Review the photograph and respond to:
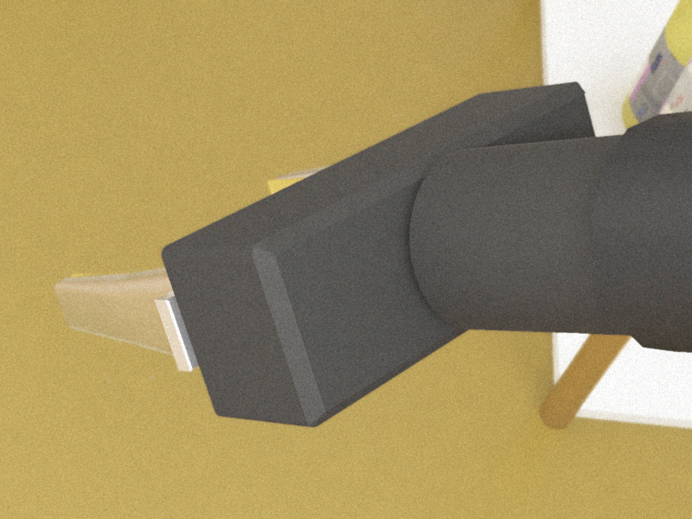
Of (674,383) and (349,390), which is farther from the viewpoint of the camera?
(674,383)

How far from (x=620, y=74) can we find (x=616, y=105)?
0.025m

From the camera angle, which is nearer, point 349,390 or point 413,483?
point 349,390

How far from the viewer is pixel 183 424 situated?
773mm

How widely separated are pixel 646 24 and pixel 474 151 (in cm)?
62.3

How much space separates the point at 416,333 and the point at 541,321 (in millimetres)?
36

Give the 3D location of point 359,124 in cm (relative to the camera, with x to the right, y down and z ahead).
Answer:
(0.8, -8.2, 88.7)

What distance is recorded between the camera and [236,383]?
1.177 feet

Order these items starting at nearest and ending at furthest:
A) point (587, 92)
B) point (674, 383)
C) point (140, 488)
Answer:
point (140, 488) → point (674, 383) → point (587, 92)

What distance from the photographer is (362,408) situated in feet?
2.605

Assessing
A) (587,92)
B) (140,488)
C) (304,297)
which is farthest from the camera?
(587,92)

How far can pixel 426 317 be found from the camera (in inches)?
14.38

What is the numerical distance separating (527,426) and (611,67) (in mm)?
256

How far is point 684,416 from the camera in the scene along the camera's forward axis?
0.811 metres

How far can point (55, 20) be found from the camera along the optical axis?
0.889 m

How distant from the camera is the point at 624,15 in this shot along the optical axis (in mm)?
949

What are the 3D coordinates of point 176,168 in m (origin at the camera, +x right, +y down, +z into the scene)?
(-0.099, -0.053, 0.851)

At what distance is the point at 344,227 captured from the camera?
0.347 meters

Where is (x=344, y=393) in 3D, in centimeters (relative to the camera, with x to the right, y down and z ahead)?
(0.0, 3.2, 34.7)

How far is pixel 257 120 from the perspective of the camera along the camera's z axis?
876 mm

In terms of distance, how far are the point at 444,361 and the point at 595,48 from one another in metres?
0.247

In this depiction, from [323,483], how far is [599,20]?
0.369m

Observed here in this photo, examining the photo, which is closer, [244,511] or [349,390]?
[349,390]
